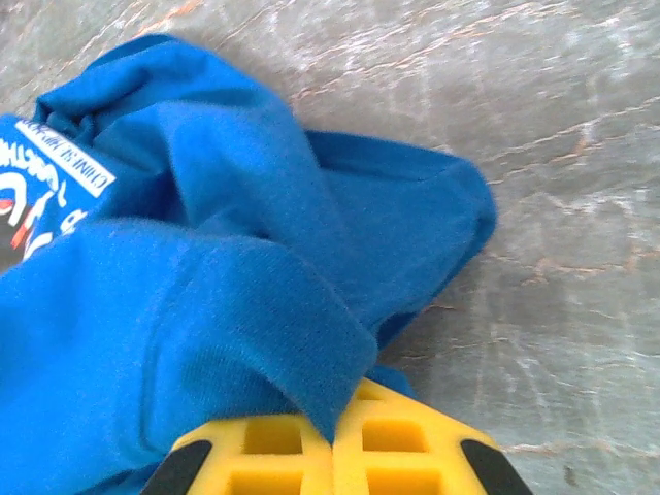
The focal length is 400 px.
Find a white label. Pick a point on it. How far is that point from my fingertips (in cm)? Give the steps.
Where the fingertips would meet: at (335, 395), depth ≈ 9.3 cm
White label: at (90, 174), depth ≈ 19.7 cm
Forward = object depth - fingertip depth = 19.7 - 9.3 = 10.4 cm
Right of the fingertips ≈ -12.1 cm
Down from the fingertips ≈ -6.9 cm
Straight-line distance = √(forward² + right² + down²) = √(10.4² + (-12.1)² + (-6.9)²) = 17.4 cm
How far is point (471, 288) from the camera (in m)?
0.169
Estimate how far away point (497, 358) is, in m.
0.161
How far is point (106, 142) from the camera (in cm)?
22.1
